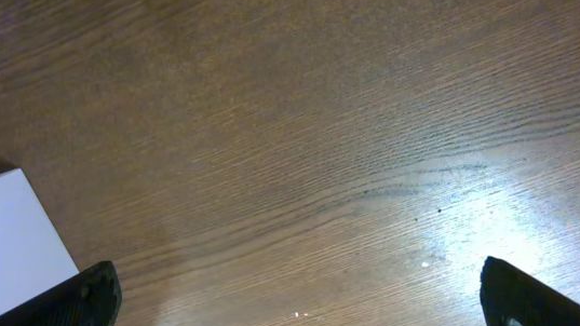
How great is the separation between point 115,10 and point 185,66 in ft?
0.175

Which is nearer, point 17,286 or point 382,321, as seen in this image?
point 17,286

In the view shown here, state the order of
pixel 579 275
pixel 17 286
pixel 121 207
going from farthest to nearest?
pixel 579 275 → pixel 121 207 → pixel 17 286

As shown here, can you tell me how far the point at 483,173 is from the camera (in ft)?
0.810

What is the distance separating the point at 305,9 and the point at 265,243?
0.165 meters

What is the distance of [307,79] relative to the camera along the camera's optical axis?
226mm

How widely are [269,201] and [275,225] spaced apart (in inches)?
0.76

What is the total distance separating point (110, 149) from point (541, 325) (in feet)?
0.804

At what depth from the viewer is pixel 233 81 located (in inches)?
8.89

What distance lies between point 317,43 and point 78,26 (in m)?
0.150

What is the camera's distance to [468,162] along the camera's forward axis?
9.62 inches

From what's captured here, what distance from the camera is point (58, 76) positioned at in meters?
0.223

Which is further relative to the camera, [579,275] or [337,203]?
[579,275]

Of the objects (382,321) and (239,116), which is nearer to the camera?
(239,116)

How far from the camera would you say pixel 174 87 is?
22.7cm

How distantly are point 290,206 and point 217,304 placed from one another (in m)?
0.102

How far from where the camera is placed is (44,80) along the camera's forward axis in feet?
0.735

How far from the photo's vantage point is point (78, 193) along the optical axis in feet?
0.815

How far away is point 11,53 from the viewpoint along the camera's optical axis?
21.9 cm

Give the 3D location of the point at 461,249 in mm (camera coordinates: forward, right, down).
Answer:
(265, 129, 65)

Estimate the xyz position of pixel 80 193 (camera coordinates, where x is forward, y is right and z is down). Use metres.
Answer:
(0.248, -0.150, 0.022)

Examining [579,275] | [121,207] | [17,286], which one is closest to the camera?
[17,286]

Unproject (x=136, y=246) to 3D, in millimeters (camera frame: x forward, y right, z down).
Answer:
(262, -115, 62)
